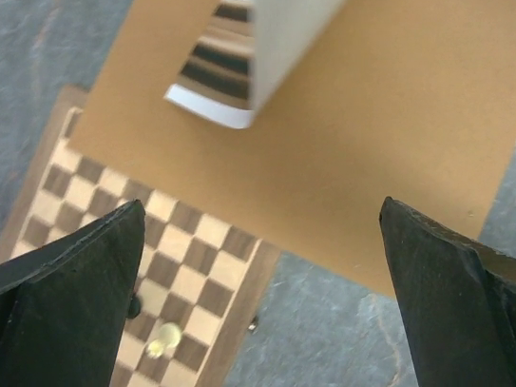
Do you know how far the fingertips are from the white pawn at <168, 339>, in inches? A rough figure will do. approx 12 in
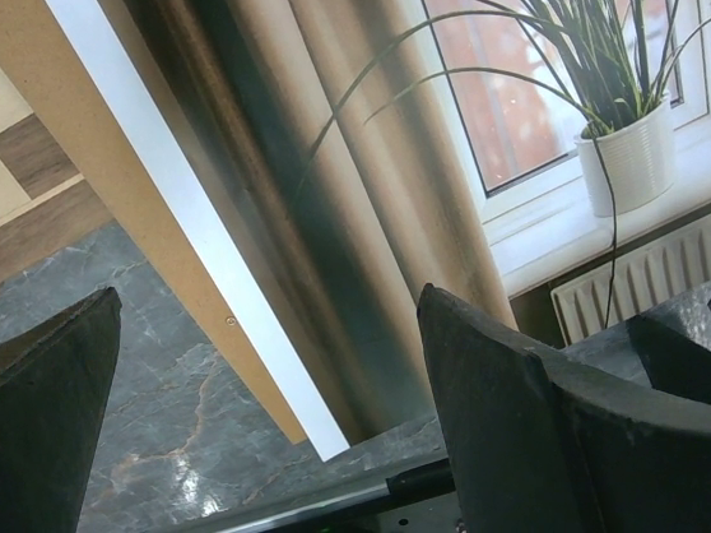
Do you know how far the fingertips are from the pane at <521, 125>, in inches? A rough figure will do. approx 6 in
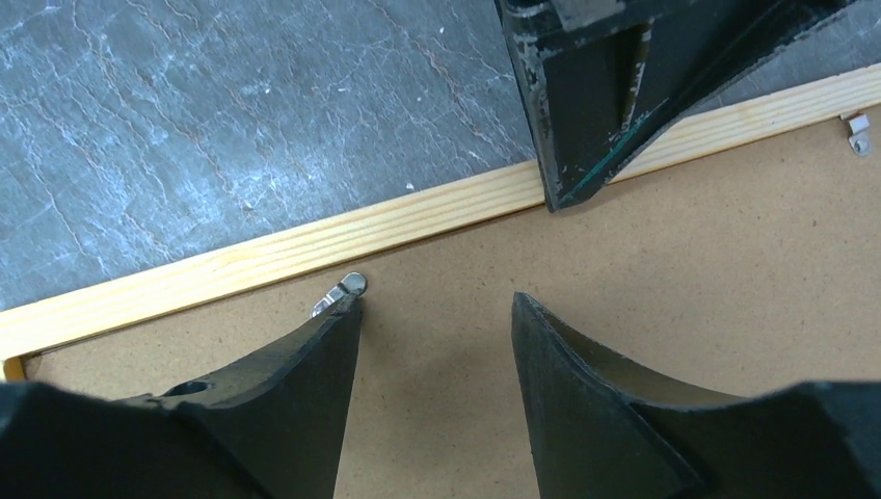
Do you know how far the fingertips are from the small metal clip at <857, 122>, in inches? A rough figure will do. approx 7 in
